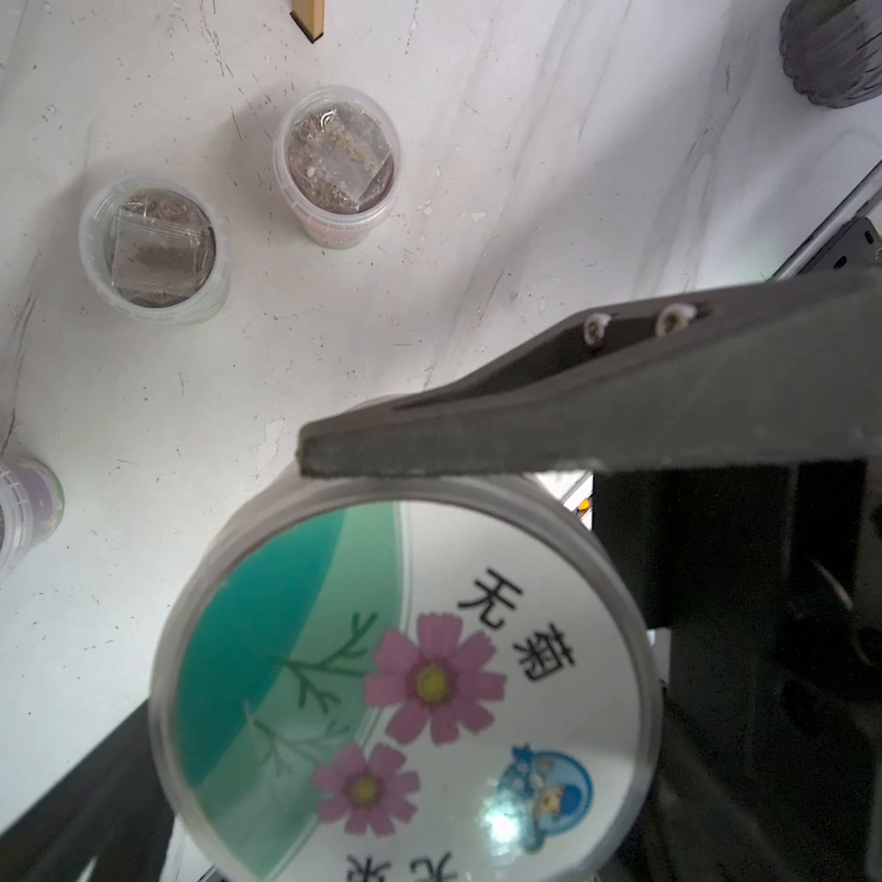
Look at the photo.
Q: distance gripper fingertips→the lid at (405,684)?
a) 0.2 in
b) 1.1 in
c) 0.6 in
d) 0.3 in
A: b
